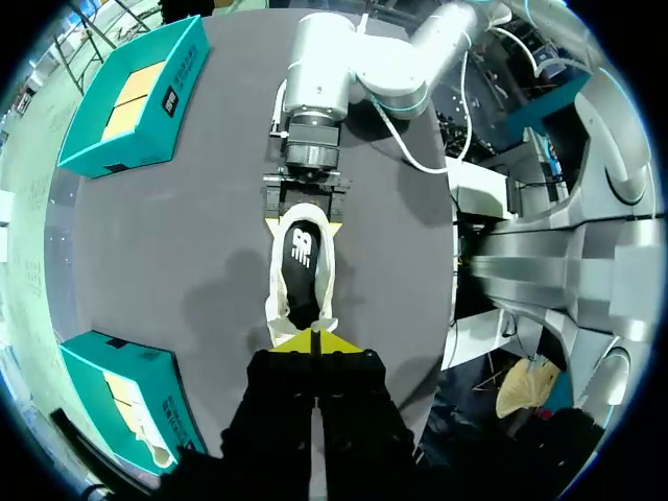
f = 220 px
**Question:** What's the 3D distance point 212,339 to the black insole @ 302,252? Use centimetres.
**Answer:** Somewhere around 24.8 cm.

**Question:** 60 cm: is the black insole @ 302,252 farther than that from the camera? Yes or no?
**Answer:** no

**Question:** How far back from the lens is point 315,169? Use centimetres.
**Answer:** It's roughly 30.1 cm from the lens.

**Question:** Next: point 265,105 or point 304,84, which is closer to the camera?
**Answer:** Point 304,84, I think.

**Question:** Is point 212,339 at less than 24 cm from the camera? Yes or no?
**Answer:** no

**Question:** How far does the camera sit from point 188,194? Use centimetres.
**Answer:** Roughly 35.5 cm.

